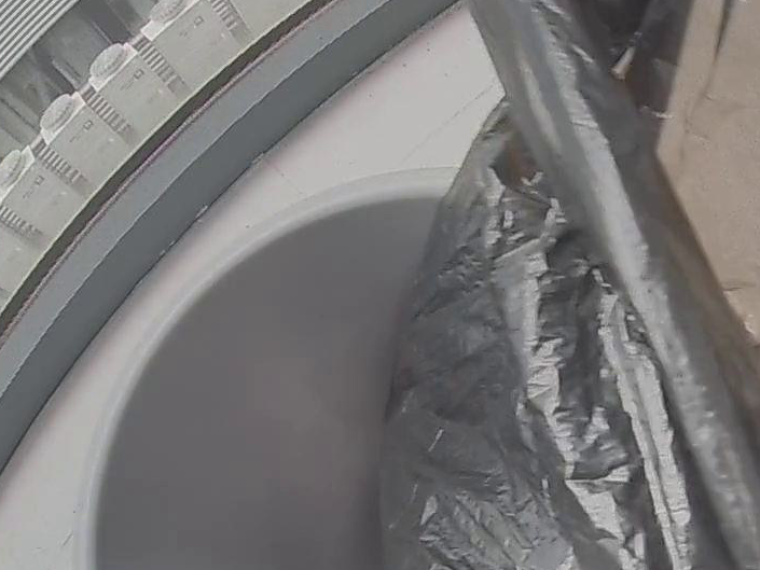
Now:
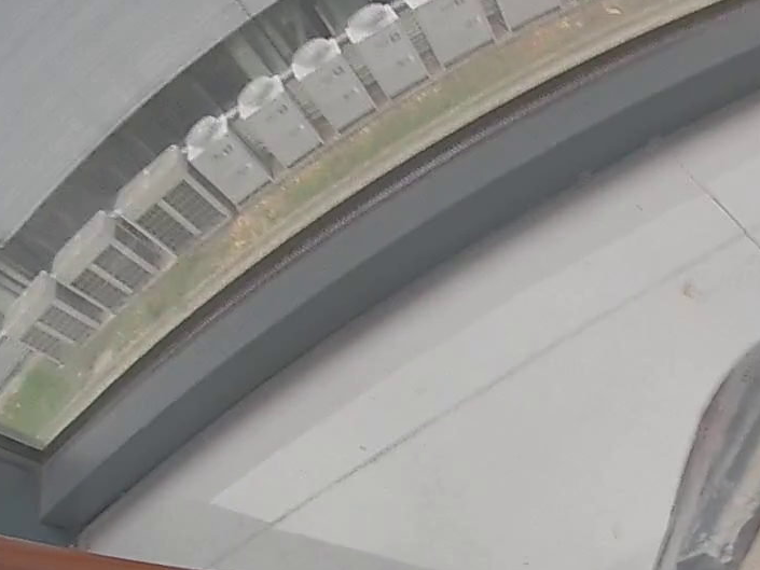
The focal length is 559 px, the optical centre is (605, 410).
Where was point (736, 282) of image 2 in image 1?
hidden
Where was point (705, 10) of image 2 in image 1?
[287, 21]
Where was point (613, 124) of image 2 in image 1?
[208, 159]
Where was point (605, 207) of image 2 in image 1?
[218, 236]
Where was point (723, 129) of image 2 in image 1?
[314, 130]
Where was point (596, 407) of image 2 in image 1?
hidden
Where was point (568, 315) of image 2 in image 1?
hidden
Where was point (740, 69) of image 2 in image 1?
[317, 70]
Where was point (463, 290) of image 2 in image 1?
[120, 348]
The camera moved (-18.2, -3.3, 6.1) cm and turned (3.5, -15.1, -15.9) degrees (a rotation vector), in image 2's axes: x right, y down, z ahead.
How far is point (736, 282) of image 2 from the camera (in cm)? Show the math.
Match in image 1: hidden, so can't triangulate
Depth ≈ 42.5 cm
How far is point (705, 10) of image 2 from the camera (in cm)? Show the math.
Match in image 1: (287, 21)
Lens distortion: too large to triangulate
Depth ≈ 49.0 cm
